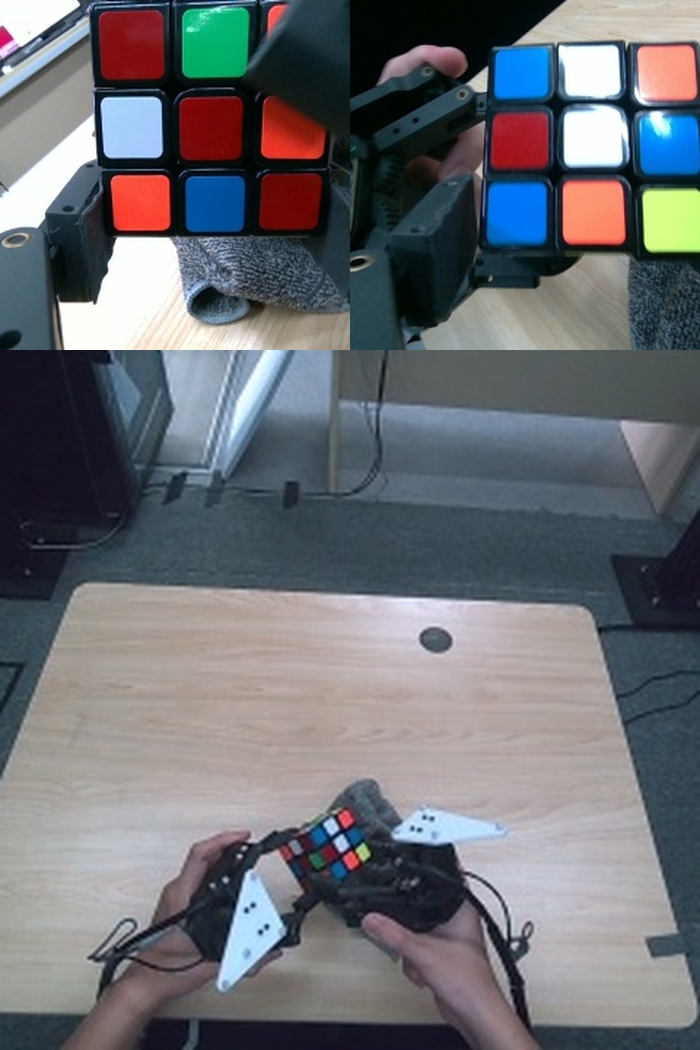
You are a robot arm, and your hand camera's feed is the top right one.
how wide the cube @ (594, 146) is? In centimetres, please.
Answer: 1.6 centimetres
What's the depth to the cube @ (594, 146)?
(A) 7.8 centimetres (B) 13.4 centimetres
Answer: A
